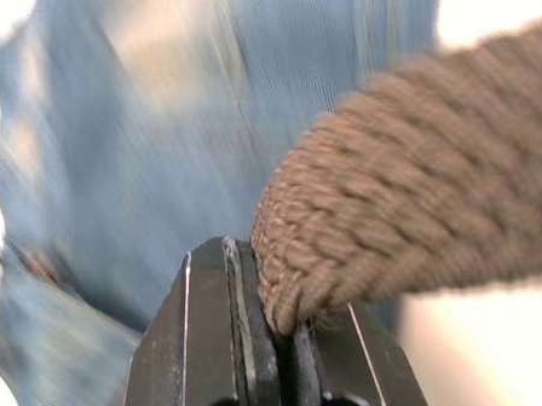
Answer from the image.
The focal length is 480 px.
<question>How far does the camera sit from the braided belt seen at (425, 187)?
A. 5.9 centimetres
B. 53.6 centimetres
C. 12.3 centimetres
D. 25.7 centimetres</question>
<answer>A</answer>
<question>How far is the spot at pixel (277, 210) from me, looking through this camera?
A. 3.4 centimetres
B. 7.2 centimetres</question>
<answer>B</answer>
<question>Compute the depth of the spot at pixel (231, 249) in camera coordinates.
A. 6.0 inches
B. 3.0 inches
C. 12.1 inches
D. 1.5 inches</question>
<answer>B</answer>
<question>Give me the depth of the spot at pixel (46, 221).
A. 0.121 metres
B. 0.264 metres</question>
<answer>B</answer>
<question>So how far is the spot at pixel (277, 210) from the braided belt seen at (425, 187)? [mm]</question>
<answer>22 millimetres</answer>
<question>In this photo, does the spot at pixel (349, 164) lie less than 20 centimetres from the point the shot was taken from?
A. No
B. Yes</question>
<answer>B</answer>
